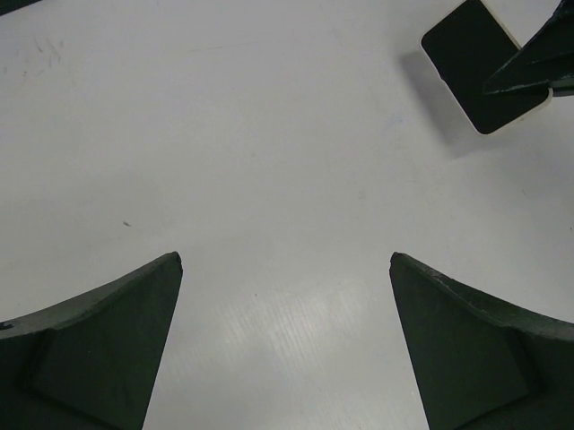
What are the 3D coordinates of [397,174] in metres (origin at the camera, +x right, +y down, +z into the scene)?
(0.118, -0.051, 0.384)

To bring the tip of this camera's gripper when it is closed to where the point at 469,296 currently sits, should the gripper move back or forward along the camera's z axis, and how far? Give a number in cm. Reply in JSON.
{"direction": "back", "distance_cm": 5.4}

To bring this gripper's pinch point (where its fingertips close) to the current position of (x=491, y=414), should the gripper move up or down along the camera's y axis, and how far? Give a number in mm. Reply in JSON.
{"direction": "down", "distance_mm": 26}

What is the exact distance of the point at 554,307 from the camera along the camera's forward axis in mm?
368

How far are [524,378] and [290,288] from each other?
254 mm

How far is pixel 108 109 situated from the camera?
335 mm

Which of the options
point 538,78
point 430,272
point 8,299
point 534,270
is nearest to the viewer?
point 430,272

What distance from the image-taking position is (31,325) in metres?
0.074

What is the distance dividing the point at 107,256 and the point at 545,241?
0.456 metres

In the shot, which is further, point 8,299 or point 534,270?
point 534,270

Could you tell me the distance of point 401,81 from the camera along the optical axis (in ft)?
1.425

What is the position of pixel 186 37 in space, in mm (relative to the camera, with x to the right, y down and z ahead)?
(-113, -203, 387)

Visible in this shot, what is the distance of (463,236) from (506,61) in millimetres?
185

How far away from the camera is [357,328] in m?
0.314

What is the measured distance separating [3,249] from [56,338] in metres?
0.272

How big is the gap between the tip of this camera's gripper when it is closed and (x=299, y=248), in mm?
180

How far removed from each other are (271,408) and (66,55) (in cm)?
38.2

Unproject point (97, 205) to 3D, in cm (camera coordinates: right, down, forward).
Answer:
(-16.6, -1.3, 30.2)

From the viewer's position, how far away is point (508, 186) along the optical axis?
41.3 centimetres

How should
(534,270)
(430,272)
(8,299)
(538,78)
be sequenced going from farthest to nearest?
(534,270) > (538,78) > (8,299) > (430,272)

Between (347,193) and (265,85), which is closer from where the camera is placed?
(347,193)

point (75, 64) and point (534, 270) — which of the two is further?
point (534, 270)

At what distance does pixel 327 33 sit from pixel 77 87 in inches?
11.48

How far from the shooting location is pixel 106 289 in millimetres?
101

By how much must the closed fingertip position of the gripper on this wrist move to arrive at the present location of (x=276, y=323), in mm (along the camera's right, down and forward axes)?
(-9, 71, 151)

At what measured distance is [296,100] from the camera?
38.8 cm

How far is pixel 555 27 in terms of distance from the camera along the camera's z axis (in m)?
0.321
